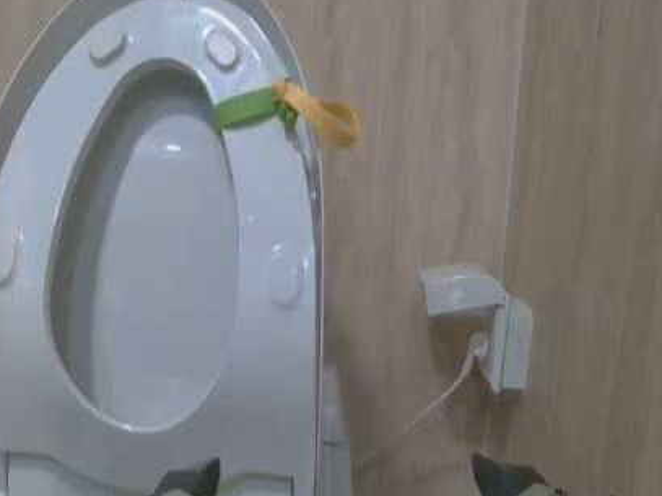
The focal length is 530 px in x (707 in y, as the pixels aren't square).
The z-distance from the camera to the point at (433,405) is 875 millimetres.
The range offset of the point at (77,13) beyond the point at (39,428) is 91 millimetres.
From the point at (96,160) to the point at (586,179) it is 599 millimetres.
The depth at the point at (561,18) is 806 millimetres.
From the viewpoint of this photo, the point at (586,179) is 684 millimetres away.
